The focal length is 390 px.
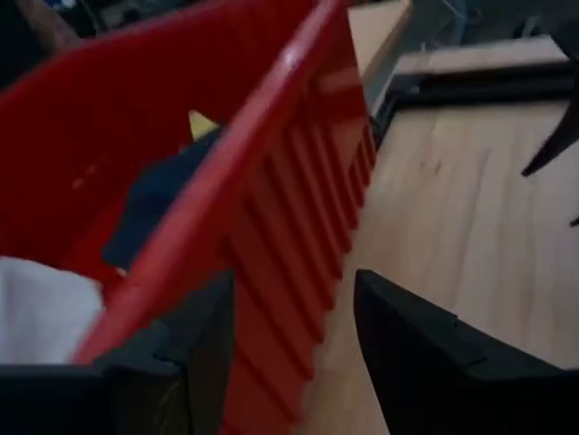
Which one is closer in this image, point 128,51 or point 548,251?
point 548,251

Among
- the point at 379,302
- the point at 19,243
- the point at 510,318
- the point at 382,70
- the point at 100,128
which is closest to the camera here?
the point at 379,302

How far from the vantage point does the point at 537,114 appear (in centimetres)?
51.7

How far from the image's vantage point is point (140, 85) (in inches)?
19.69

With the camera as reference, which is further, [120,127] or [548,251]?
[120,127]

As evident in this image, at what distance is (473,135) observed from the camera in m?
0.524

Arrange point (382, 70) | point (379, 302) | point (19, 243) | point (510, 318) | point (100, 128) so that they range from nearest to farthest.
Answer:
point (379, 302)
point (510, 318)
point (19, 243)
point (100, 128)
point (382, 70)

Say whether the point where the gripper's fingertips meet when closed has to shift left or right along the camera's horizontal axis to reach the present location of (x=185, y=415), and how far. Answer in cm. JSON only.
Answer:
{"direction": "left", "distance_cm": 2.0}

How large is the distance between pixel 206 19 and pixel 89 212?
0.275 m

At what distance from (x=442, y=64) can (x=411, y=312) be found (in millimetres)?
686

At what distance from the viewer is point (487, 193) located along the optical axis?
44.3cm

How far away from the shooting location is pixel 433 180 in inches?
19.12

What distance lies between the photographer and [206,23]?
42.5 cm

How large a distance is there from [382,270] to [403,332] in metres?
0.343

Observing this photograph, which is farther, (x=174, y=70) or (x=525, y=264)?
(x=174, y=70)

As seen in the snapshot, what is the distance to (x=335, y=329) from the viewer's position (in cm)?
37.7

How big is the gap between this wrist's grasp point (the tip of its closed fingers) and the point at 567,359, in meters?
0.291

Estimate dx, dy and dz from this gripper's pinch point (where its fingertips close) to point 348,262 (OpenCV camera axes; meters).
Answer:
(0.059, 0.030, 0.323)

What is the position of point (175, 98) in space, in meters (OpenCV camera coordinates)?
(-0.149, -0.155, 0.502)

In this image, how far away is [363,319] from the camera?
0.099 metres

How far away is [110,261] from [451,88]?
0.527 m

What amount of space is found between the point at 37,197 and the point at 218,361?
45.2cm

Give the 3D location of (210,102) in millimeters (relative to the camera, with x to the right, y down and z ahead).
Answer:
(-100, -145, 487)

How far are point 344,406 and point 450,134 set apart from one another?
38.7 centimetres

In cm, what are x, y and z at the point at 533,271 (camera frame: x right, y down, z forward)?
(21.9, 4.8, 36.0)

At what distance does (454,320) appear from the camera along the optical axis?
0.252ft

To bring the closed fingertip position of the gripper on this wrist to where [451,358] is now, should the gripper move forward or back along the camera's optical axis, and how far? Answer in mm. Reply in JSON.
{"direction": "back", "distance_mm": 47}
